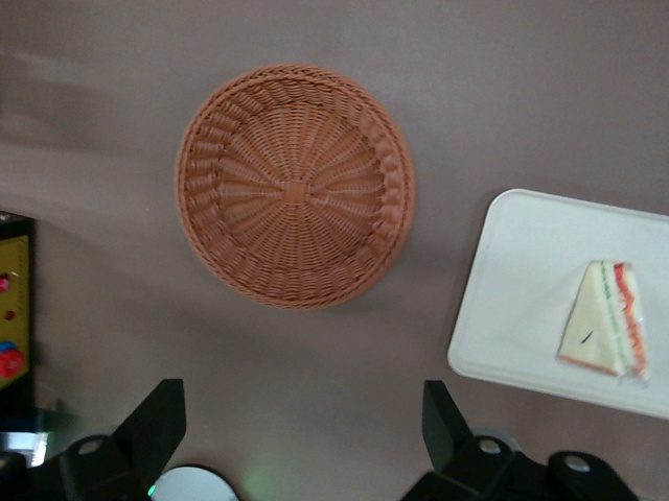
Question: Quick check: the basket wider than 0.37 m? Return a boolean.
Answer: False

Question: Estimate the real-world distance between the basket near (296, 187) and the tray near (539, 240). Reply in plain English.
Answer: Best guess: 0.321 m.

